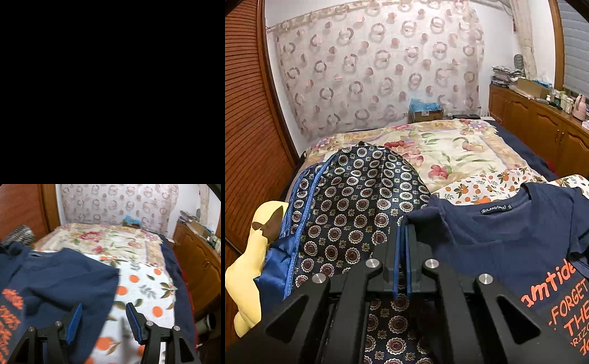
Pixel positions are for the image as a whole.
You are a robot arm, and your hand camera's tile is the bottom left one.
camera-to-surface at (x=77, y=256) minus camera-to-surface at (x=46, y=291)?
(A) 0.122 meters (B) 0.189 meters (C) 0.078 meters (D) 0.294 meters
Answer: C
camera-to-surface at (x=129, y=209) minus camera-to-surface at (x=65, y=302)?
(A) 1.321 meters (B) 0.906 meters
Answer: A
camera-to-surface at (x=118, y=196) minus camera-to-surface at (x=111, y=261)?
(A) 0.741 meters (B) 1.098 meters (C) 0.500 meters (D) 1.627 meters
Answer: B
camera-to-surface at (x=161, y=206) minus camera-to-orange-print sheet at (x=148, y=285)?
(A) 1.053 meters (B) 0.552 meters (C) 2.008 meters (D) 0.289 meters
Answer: A
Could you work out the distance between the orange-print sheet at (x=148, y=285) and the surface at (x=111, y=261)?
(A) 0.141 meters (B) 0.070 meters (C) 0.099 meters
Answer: C
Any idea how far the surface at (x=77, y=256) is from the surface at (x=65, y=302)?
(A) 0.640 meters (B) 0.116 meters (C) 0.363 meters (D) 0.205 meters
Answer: B
